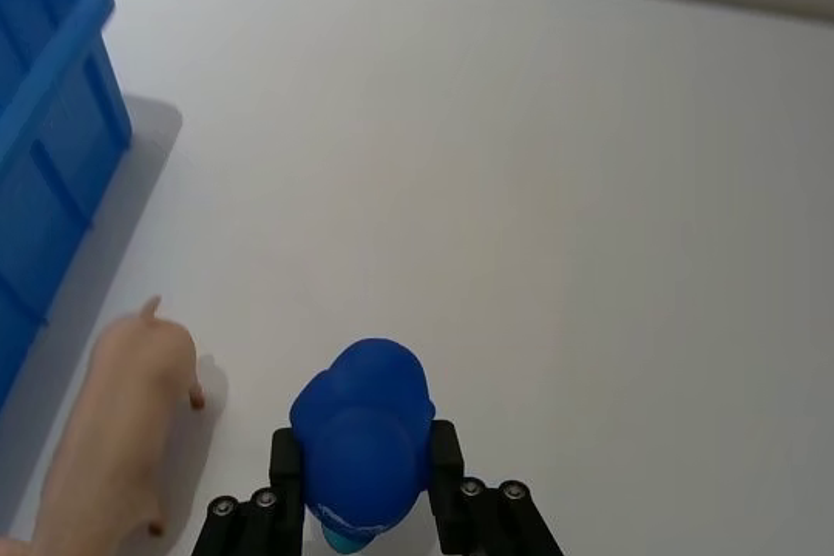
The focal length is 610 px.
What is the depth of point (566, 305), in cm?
24.8
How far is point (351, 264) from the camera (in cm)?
25.5
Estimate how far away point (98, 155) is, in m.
0.26
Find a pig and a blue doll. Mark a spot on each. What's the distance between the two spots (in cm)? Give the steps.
Pig: at (110, 450), depth ≈ 16.7 cm
Blue doll: at (363, 434), depth ≈ 15.4 cm
Gap across the image ≈ 7.0 cm
Depth gap = 16.7 - 15.4 = 1.3 cm
Straight-line distance = sqrt(gap across the image^2 + depth gap^2) = sqrt(7.0^2 + 1.3^2) = 7.1 cm
